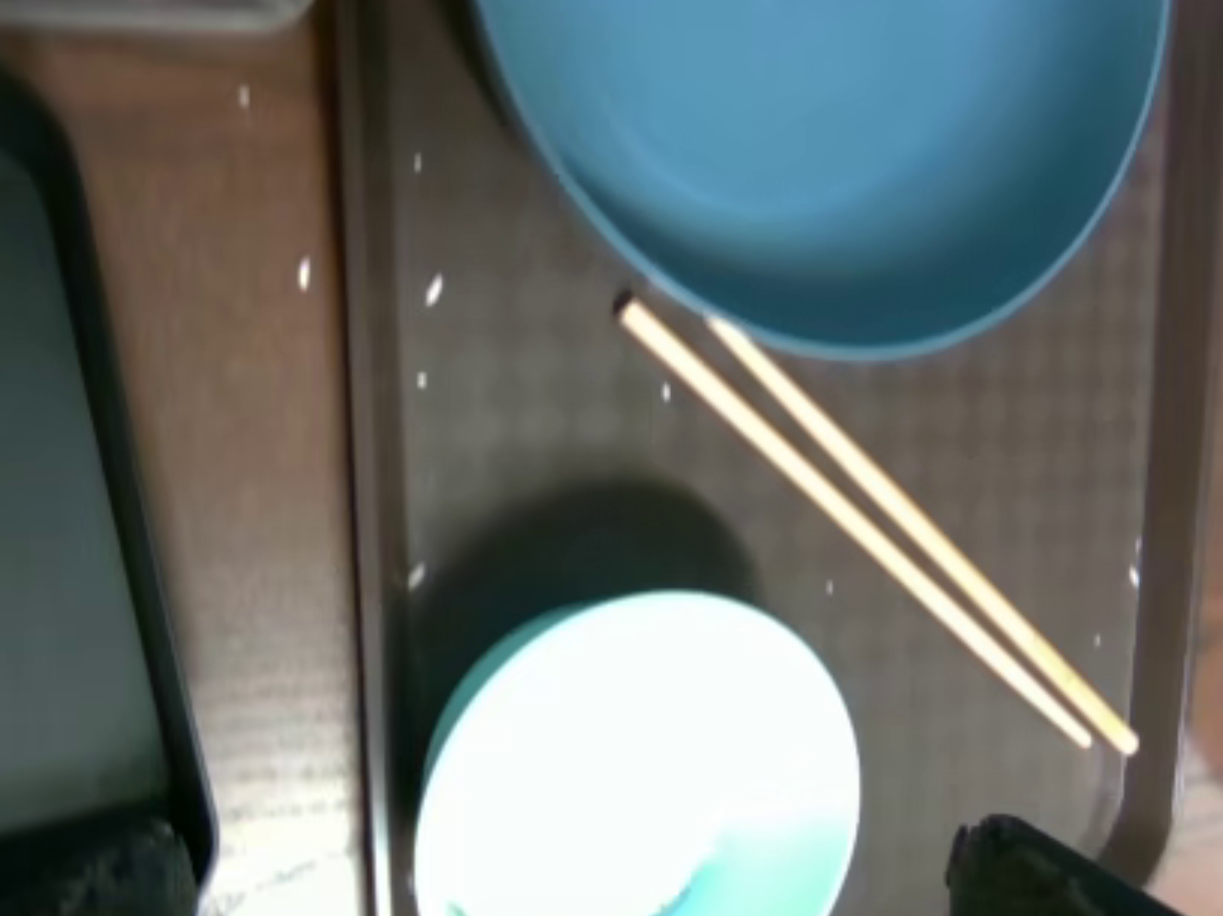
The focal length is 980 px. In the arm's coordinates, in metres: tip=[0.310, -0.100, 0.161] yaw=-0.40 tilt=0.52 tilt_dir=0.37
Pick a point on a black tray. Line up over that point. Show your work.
Black tray: at (536, 451)
Going straight down, the gripper lands at: (312, 589)
Error right in the image ≈ 0.060 m
Error up in the image ≈ 0.035 m
Image right, in the arm's axes = (cos(yaw), sin(yaw)) = (cos(-0.40), sin(-0.40)) = (0.921, -0.389)
Image up, in the arm's axes = (-sin(yaw), cos(yaw)) = (0.389, 0.921)
Move = error right * image right + error up * image up = 0.060 * (0.921, -0.389) + 0.035 * (0.389, 0.921) = (0.069, 0.009) m
New position = tip + move = (0.310, -0.100) + (0.069, 0.009) = (0.379, -0.091) m
Distance to move = sqrt(0.069^2 + 0.009^2) = 0.070 m
Already lined up (within 0.02 m)? 0.070 >= 0.02, so no
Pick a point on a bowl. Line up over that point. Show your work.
Bowl: at (641, 767)
Going straight down, the gripper lands at: (312, 589)
Error right in the image ≈ 0.091 m
Error up in the image ≈ -0.056 m
Image right, in the arm's axes = (cos(yaw), sin(yaw)) = (cos(-0.40), sin(-0.40)) = (0.921, -0.389)
Image up, in the arm's axes = (-sin(yaw), cos(yaw)) = (0.389, 0.921)
Move = error right * image right + error up * image up = 0.091 * (0.921, -0.389) + (-0.056) * (0.389, 0.921) = (0.062, -0.087) m
New position = tip + move = (0.310, -0.100) + (0.062, -0.087) = (0.372, -0.187) m
Distance to move = sqrt(0.062^2 + (-0.087)^2) = 0.107 m
Already lined up (within 0.02 m)? 0.107 >= 0.02, so no
